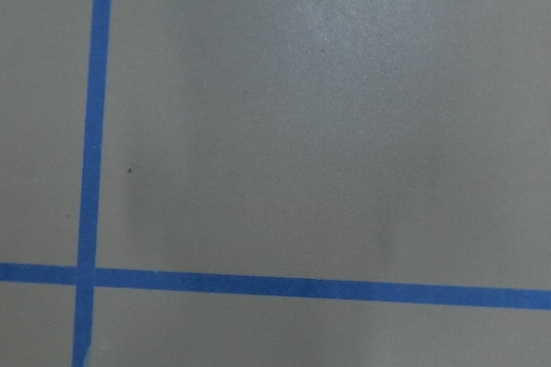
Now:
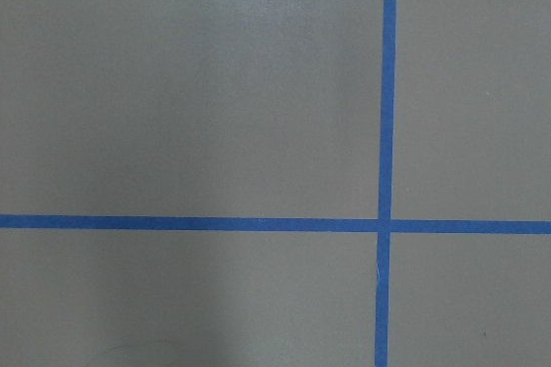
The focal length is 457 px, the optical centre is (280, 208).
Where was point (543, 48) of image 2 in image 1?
out of view
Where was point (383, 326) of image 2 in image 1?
out of view
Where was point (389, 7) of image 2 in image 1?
out of view
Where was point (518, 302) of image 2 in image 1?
out of view
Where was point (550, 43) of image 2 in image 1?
out of view
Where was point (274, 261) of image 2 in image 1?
out of view
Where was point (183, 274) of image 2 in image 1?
out of view
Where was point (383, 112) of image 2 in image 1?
out of view
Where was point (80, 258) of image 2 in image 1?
[401, 343]
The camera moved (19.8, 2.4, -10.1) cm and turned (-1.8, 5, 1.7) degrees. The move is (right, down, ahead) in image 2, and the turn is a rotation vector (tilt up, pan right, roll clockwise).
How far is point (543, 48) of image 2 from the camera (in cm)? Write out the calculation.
In image 1: out of view, so can't triangulate
Depth ≈ 36.3 cm
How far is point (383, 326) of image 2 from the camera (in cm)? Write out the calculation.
In image 1: out of view, so can't triangulate
Depth ≈ 36.4 cm
